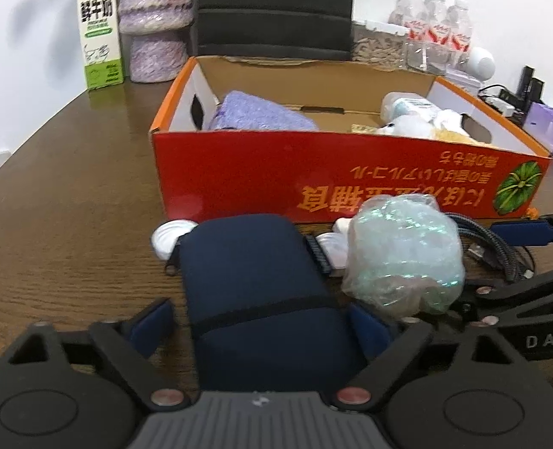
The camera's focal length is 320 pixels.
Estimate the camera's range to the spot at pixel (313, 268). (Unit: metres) About 0.158 m.
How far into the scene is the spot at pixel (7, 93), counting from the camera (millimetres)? About 527 mm.
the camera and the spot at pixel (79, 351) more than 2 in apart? Yes.
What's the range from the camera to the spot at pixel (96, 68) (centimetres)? About 46.1 cm.
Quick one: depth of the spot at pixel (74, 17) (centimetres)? About 46.0 cm.
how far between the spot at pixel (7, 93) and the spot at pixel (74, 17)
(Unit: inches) About 10.9 in.
